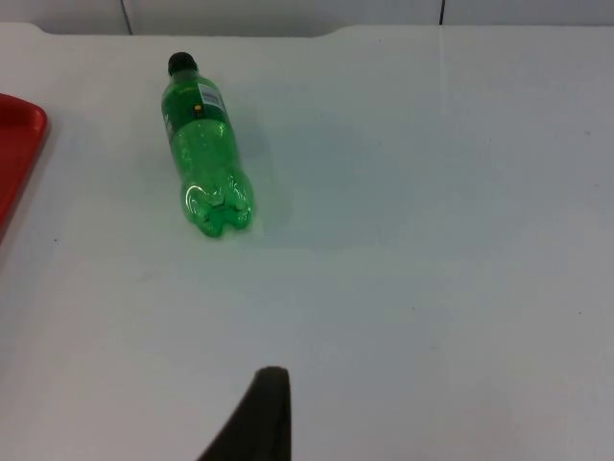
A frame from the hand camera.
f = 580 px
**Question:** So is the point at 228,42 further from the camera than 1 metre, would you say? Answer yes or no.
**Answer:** No.

